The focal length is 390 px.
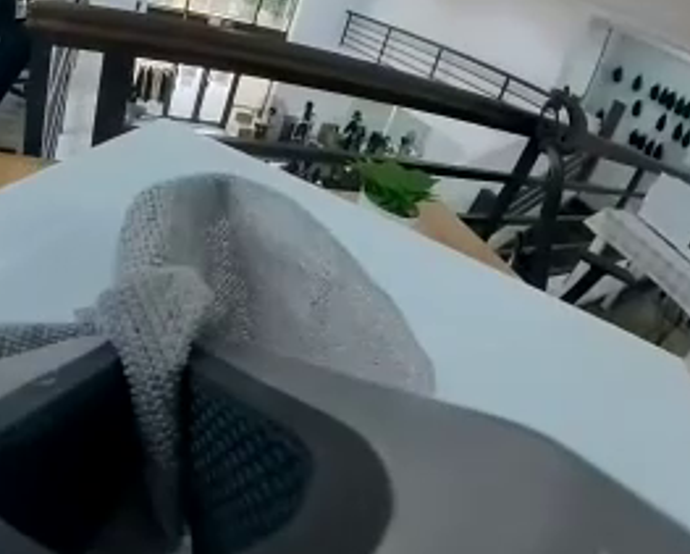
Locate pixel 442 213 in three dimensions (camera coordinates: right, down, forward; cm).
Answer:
(24.4, -14.8, 106.5)

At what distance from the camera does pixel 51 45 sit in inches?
18.28

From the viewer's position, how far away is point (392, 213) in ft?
2.316

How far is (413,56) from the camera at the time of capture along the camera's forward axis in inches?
268.65

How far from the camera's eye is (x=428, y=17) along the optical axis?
6.372 metres

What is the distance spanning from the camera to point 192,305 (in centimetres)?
9.6

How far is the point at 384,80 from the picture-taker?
92.6cm

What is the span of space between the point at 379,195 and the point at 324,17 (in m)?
7.636

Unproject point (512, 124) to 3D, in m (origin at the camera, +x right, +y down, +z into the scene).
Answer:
(0.547, -0.429, 1.261)

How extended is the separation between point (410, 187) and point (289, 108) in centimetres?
790.3

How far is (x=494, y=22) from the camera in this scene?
5.668 m

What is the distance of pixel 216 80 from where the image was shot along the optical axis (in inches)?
278.42

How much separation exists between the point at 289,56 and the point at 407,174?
0.337 m

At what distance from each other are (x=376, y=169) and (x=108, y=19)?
0.559 meters

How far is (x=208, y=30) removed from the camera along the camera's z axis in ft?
2.048

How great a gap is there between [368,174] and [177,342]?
2.198 ft

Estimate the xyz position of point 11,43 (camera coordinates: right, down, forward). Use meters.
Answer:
(-0.635, -0.444, 0.499)

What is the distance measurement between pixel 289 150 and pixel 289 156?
0.013 metres
